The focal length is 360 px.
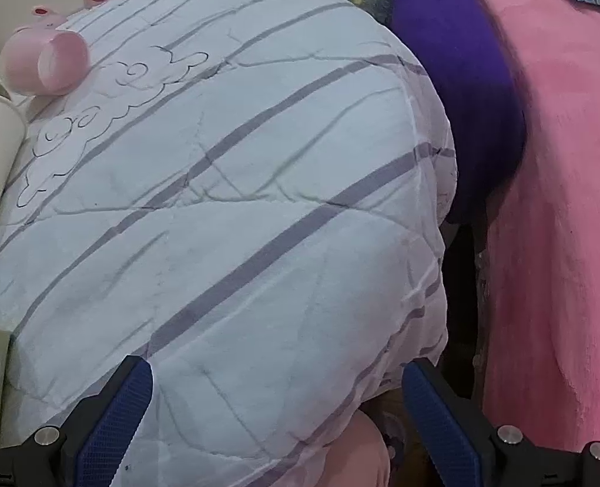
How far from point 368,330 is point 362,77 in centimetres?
12.5

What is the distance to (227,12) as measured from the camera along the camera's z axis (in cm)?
23.3

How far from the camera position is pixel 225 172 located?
155mm

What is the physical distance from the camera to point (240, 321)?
12.4 cm

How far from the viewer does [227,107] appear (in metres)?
0.176

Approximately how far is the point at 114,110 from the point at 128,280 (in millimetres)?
128

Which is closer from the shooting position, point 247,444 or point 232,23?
point 247,444

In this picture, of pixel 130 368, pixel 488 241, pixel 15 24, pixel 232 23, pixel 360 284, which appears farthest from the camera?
pixel 15 24

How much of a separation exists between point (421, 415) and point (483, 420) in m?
0.022

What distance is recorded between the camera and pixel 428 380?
3.72 inches

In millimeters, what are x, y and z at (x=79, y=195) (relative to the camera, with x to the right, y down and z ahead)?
(-120, -28, 171)

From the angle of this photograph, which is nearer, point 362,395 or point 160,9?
point 362,395

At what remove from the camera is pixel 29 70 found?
0.656 feet

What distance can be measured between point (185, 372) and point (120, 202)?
9.1cm

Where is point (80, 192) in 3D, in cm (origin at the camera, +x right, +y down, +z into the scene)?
(-11.9, -2.9, 17.1)

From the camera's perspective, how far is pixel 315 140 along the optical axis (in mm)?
155

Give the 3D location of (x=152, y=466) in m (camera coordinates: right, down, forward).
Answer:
(-0.052, 0.079, 0.104)

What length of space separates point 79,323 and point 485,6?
27.41 inches

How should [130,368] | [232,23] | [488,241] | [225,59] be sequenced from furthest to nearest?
[488,241] > [232,23] > [225,59] > [130,368]

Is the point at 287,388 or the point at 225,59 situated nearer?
the point at 287,388

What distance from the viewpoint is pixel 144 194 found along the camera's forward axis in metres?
0.159

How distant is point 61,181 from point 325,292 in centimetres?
17.0

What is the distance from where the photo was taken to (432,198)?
0.168 m
